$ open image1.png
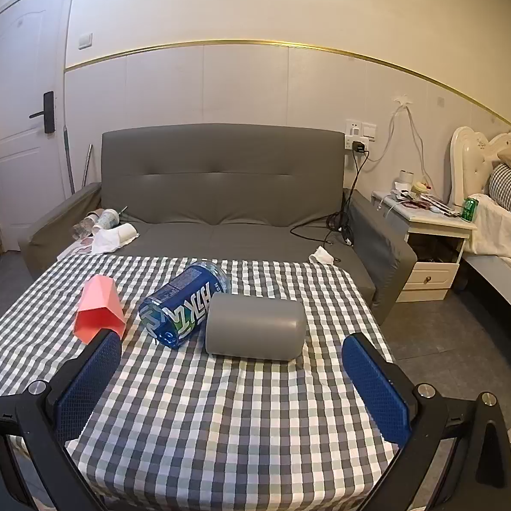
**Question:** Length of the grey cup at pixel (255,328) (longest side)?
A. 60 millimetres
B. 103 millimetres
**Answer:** B.

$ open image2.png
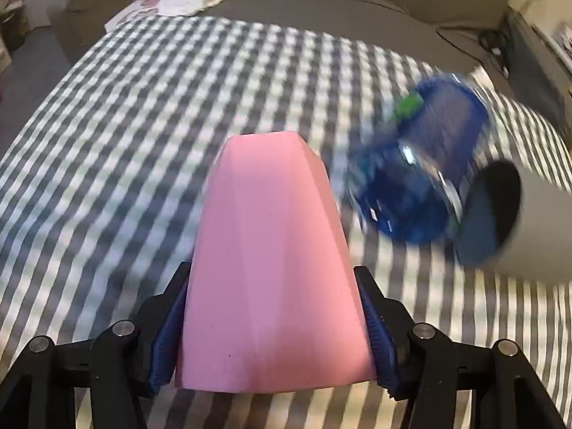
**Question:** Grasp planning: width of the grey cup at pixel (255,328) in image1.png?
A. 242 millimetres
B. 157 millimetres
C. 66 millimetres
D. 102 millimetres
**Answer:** C.

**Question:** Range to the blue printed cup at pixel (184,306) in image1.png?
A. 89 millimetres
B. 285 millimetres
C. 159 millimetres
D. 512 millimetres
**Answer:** B.

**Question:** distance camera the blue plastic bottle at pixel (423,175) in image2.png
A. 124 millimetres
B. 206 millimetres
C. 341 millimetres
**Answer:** A.

